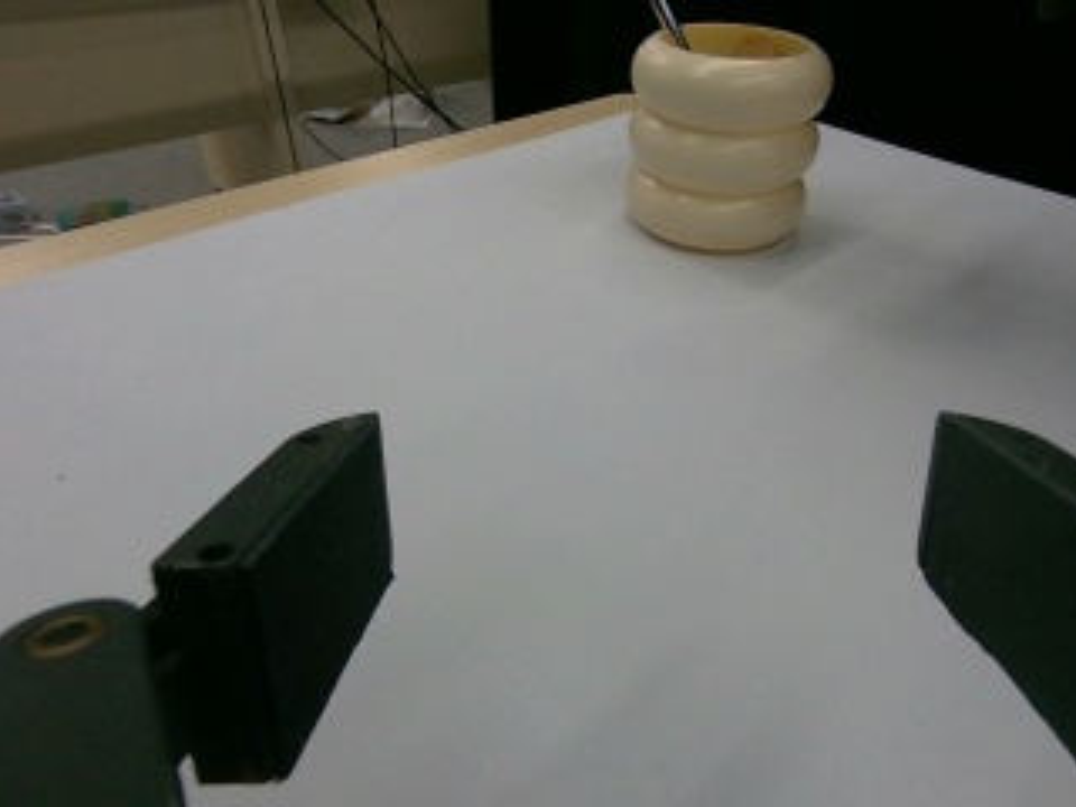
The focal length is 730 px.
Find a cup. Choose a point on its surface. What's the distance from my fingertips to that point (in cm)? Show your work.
Where the fingertips would meet: at (660, 452), depth ≈ 11.4 cm
Cup: at (724, 139), depth ≈ 36.1 cm
Ahead = object depth - fingertip depth = 36.1 - 11.4 = 24.7 cm
Right of the fingertips ≈ 5.3 cm
Down from the fingertips ≈ -13.9 cm
Distance = √(ahead² + right² + down²) = √(24.7² + 5.3² + (-13.9)²) = 28.8 cm
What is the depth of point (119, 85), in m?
1.444
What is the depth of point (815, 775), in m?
0.184
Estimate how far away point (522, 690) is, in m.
0.198
